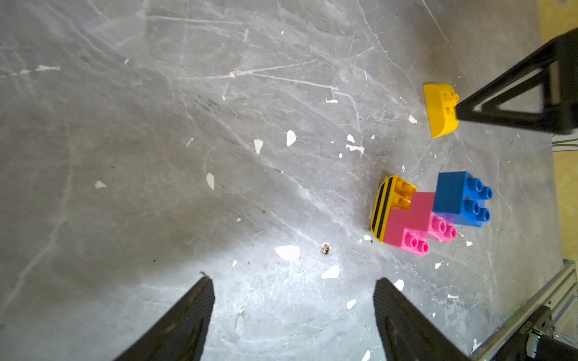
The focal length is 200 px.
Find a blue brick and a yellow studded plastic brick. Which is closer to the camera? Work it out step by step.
Blue brick: pixel (462, 194), depth ≈ 14.2 cm
Yellow studded plastic brick: pixel (442, 99), depth ≈ 24.0 cm
Compare the depths: 14.2 < 24.0
Closer to the camera: blue brick
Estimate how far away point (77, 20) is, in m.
0.115
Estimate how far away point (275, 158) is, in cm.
16.3
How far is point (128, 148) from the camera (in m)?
0.123
